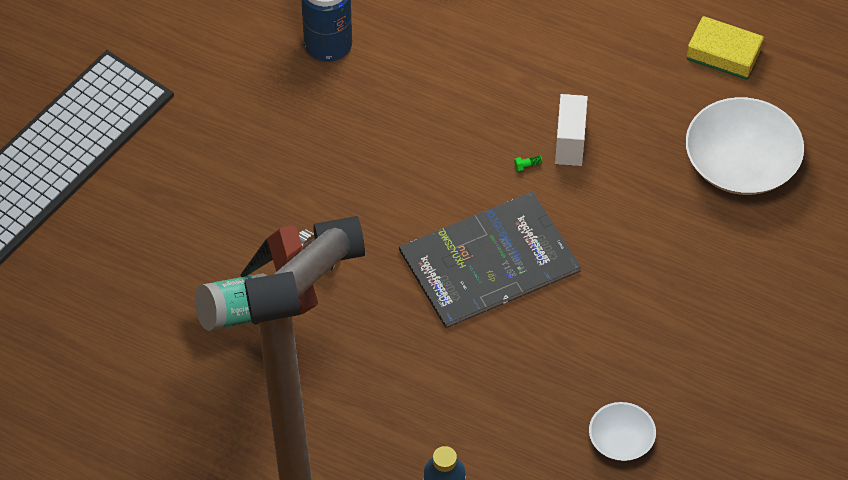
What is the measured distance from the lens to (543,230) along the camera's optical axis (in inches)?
142.26

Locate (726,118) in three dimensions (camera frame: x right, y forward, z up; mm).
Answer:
(438, 3709, 176)

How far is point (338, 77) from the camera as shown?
377.9 centimetres

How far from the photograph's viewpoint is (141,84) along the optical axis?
3750 millimetres

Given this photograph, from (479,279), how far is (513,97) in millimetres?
331

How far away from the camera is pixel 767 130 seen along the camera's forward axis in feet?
12.15

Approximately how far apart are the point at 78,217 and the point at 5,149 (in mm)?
157

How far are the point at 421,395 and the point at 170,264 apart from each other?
41.2 cm

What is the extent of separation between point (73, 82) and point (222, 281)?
1.613 ft

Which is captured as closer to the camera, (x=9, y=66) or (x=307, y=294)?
(x=307, y=294)

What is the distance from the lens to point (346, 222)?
10.542ft

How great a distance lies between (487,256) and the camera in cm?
358.8

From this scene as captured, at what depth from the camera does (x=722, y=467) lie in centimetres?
341.3

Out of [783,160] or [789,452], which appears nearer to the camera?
[789,452]

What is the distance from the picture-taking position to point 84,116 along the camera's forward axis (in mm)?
3717

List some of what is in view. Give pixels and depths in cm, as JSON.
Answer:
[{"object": "bolt", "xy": [526, 162], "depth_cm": 367.5}, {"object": "box", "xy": [571, 130], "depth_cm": 364.5}]

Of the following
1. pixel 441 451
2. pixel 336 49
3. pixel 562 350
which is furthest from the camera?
pixel 336 49

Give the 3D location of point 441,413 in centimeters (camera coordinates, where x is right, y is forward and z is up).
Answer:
(2.4, 345.8, -23.4)
